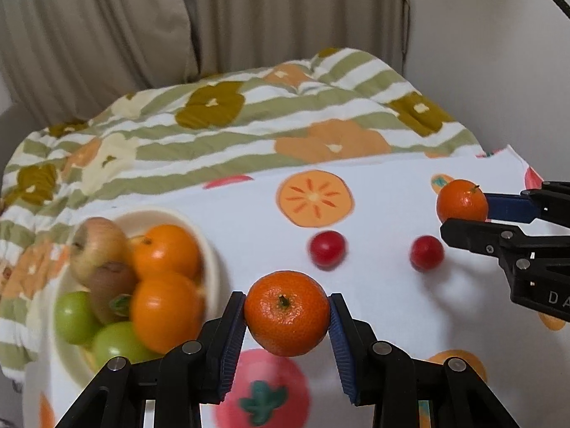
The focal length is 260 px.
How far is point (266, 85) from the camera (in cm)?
71.8
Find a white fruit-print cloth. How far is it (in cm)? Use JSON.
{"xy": [394, 304], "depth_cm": 20.0}
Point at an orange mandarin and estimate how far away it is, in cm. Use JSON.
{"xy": [284, 327], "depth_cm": 9.7}
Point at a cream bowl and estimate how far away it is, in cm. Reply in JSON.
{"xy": [212, 266], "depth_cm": 19.5}
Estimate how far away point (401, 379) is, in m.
0.060
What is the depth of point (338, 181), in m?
0.288
